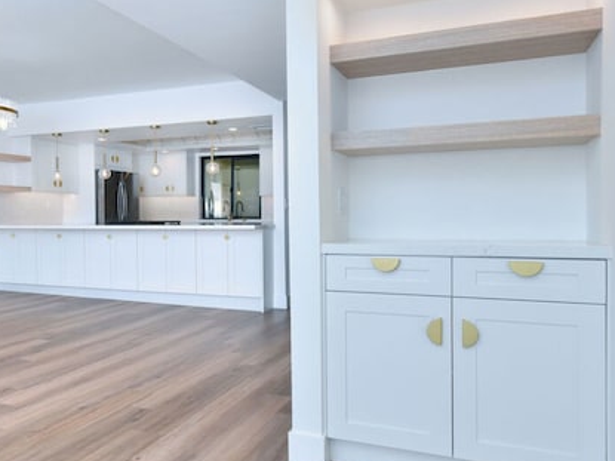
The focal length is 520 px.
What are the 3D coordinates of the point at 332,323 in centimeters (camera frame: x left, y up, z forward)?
(-10, -38, 209)

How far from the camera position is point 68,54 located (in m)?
4.68

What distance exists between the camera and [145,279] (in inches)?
234

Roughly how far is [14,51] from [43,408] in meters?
3.55

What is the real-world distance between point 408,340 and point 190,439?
107 cm

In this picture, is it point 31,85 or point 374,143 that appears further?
point 31,85

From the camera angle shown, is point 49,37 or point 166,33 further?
point 49,37

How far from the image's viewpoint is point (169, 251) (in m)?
5.82

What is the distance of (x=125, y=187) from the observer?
822cm

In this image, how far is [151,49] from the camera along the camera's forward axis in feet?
15.1

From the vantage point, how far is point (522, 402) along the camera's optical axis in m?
1.90

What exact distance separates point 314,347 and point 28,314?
4.23 meters

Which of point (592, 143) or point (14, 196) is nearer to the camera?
point (592, 143)

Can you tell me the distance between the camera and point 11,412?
2488 mm

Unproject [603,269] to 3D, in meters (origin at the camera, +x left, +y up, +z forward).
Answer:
(-0.97, -0.13, 1.84)

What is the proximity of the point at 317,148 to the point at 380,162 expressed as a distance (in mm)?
514

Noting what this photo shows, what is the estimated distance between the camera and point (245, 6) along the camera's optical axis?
10.4ft

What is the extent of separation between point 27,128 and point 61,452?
19.3 ft

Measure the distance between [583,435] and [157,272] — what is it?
4850 millimetres

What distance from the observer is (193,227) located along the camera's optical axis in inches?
224

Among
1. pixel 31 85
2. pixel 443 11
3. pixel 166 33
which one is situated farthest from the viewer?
pixel 31 85

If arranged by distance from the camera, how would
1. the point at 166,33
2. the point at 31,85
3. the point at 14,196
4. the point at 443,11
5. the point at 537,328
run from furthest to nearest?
the point at 14,196
the point at 31,85
the point at 166,33
the point at 443,11
the point at 537,328

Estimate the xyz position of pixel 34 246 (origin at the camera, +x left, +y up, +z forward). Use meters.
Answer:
(3.64, -0.22, 6.56)
